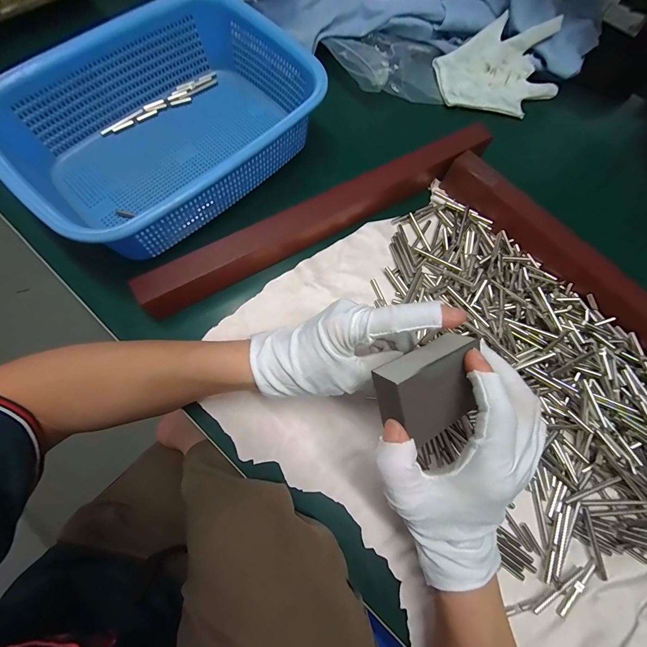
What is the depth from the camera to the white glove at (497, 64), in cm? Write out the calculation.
Edges: (438, 87), (558, 87)
True span across the view: about 15.4 cm
Apparent span = 558 - 438 = 120 px
Focal length: about 300 px
Distance from the camera = focal length * true span / apparent span = 300 * 15.4 / 120 = 38.5 cm
